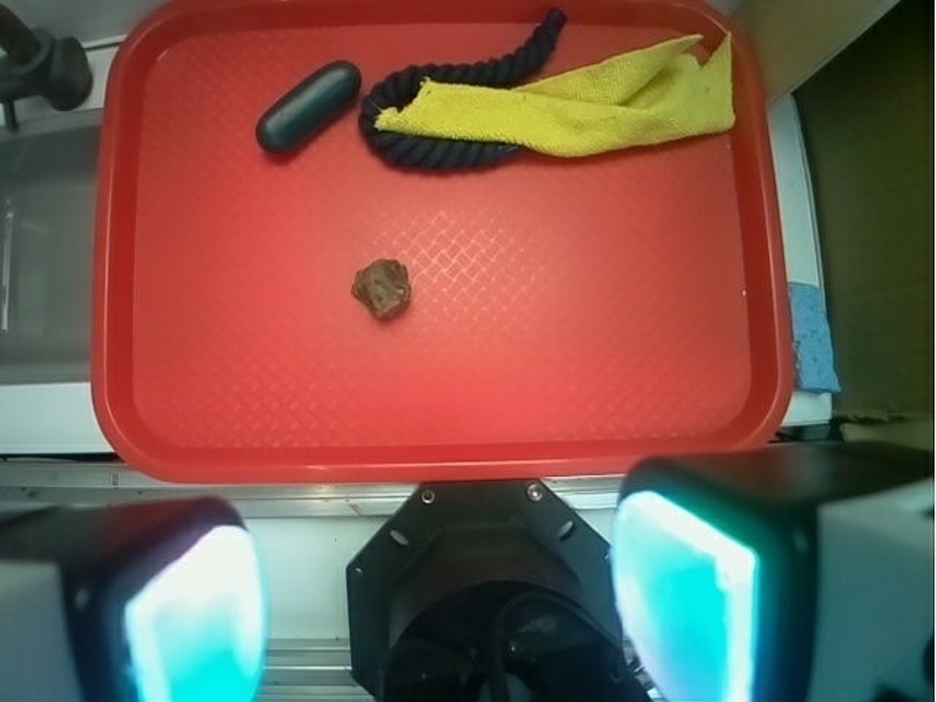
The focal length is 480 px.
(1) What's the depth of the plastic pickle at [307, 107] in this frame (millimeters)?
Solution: Maybe 278 mm.
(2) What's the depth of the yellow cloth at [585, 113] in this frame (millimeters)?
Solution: Maybe 276 mm.
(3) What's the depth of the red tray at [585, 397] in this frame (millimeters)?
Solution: Maybe 287 mm.
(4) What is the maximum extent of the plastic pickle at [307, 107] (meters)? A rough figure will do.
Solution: I'd guess 0.07 m.
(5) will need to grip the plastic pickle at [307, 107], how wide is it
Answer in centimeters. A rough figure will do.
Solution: Around 3 cm across.
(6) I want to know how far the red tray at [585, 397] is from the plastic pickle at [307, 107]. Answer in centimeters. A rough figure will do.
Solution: About 24 cm, straight-line.
